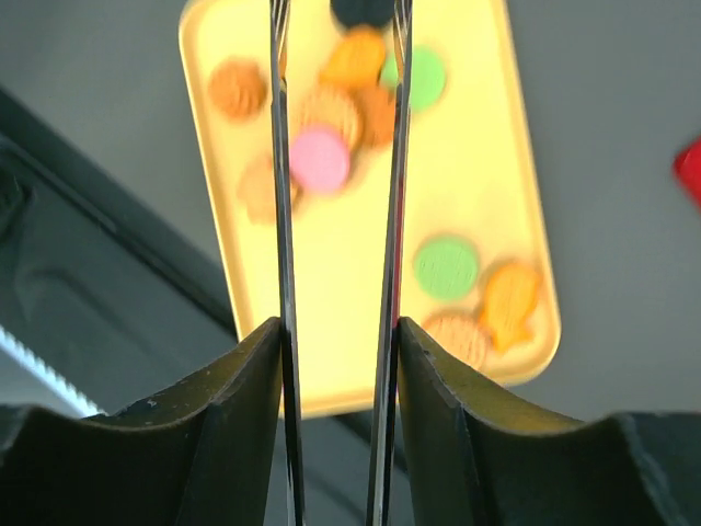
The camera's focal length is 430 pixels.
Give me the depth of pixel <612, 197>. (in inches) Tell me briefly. Pixel <612, 197> lies at roughly 11.5 in from the camera.
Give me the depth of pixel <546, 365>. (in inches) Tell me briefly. Pixel <546, 365> lies at roughly 11.5 in from the camera.
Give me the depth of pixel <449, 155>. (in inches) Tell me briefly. Pixel <449, 155> lies at roughly 11.7 in from the camera.
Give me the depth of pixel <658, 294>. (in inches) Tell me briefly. Pixel <658, 294> lies at roughly 11.6 in from the camera.
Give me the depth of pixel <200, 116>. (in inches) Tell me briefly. Pixel <200, 116> lies at roughly 12.0 in from the camera.
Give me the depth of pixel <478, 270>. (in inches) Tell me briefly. Pixel <478, 270> lies at roughly 11.6 in from the camera.
